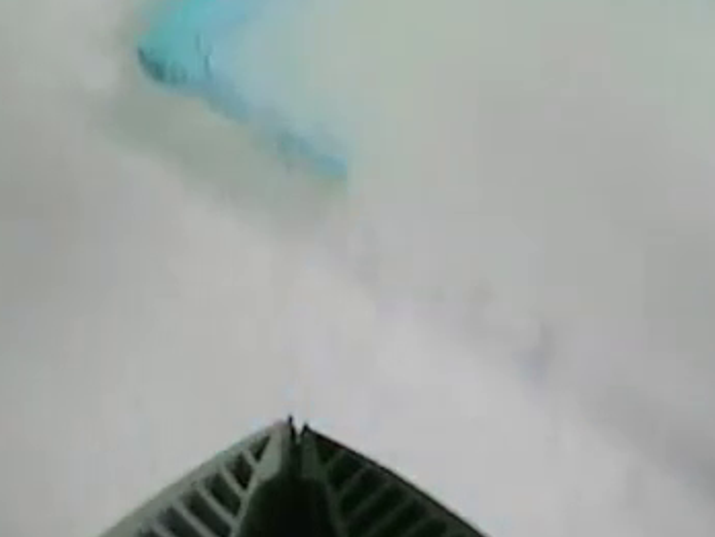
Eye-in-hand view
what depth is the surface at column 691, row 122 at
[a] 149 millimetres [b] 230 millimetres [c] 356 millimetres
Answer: [b]
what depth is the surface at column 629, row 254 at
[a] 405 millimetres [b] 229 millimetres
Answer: [b]
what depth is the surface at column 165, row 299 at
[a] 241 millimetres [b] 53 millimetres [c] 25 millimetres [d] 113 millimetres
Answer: [a]
